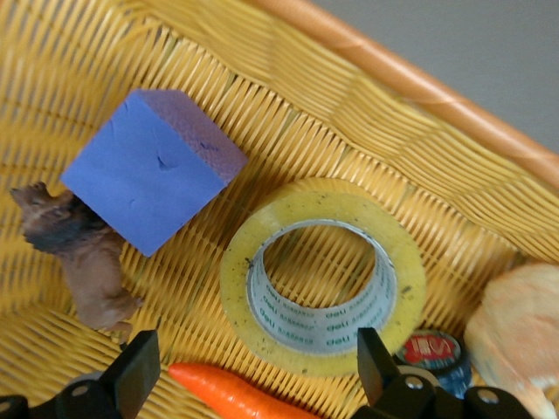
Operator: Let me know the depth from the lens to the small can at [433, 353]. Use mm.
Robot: 211 millimetres.
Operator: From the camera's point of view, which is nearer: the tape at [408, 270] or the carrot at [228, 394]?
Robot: The tape.
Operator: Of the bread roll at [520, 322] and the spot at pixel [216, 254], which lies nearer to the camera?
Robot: The bread roll at [520, 322].
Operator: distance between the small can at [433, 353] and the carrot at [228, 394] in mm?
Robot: 142 millimetres.
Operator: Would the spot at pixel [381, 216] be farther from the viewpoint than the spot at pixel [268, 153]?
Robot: No.
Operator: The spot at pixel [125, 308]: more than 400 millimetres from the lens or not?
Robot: No.
